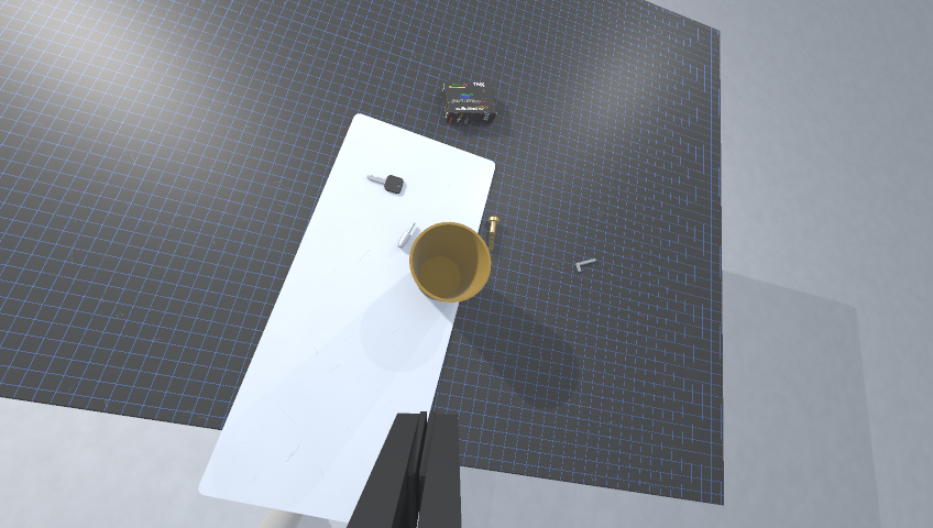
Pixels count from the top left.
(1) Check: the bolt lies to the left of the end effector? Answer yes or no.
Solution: no
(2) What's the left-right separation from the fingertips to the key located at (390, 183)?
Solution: left by 93 millimeters
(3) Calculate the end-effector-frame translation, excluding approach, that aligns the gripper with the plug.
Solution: left by 69 millimeters and up by 17 millimeters
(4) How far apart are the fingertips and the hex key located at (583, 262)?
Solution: 437 millimeters
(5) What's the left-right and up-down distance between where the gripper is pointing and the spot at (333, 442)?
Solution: left by 138 millimeters and down by 202 millimeters
